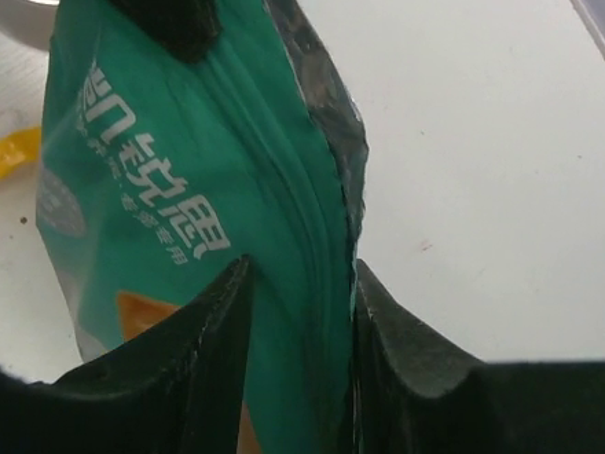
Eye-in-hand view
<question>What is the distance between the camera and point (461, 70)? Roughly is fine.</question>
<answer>533 millimeters</answer>
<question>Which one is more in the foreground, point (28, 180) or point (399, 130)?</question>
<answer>point (28, 180)</answer>
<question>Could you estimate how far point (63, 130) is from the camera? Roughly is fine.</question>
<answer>170 millimeters</answer>
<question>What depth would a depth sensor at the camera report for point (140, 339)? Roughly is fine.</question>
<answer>94 millimeters</answer>
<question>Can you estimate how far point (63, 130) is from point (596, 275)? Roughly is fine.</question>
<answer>578 millimeters</answer>
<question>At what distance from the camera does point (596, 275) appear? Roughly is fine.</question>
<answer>581 millimeters</answer>
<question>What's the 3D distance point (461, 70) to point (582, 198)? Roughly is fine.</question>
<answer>198 millimeters</answer>
